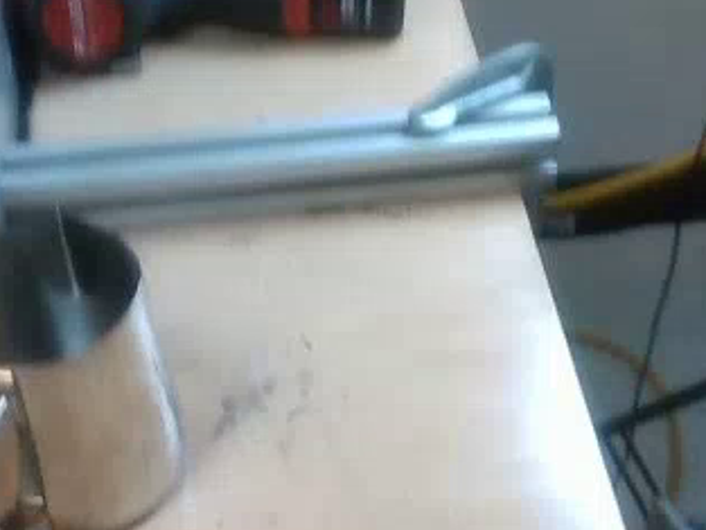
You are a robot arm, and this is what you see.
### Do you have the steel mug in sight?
Yes.

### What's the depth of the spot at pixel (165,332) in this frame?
Roughly 55.5 cm.

